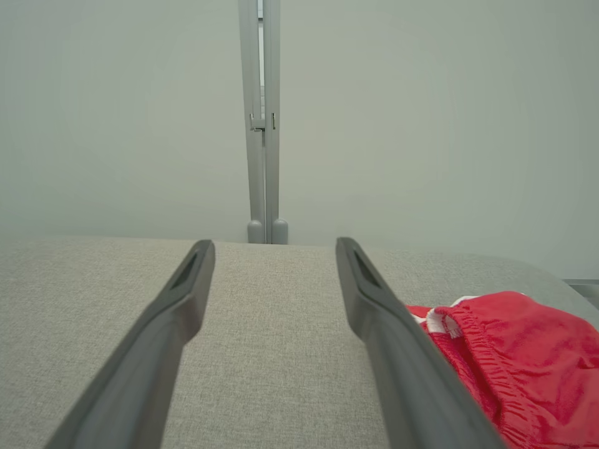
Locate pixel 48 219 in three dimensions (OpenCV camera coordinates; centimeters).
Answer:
(-65.7, -1.4, 72.3)

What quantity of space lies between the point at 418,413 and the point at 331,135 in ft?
2.12

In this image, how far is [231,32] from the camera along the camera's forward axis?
22.04 inches

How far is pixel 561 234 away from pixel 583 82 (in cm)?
34.8

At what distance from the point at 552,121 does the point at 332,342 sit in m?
0.69

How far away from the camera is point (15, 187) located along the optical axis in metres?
0.68

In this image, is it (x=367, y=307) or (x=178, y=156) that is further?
(x=178, y=156)

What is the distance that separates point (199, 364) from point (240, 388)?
0.04m

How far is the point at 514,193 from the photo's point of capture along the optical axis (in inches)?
28.80

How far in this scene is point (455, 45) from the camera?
591 millimetres

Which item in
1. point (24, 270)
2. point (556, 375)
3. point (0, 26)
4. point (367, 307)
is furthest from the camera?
point (0, 26)

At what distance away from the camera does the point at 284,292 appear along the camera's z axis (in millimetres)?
335

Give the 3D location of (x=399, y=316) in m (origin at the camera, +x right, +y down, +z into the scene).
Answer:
(0.024, 0.023, 0.078)

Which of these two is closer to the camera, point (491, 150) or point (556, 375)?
point (556, 375)

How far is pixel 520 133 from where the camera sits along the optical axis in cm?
66.9

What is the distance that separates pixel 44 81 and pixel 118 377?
2.603 feet

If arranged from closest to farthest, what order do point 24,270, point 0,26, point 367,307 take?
1. point 367,307
2. point 24,270
3. point 0,26

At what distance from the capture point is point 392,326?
0.08 m

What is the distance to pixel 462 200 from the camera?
73.7 centimetres

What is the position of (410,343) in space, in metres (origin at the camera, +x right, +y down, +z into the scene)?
(0.025, 0.027, 0.071)

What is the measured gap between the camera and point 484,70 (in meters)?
0.61

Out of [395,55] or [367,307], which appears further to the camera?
[395,55]

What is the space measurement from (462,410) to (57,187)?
0.90 metres
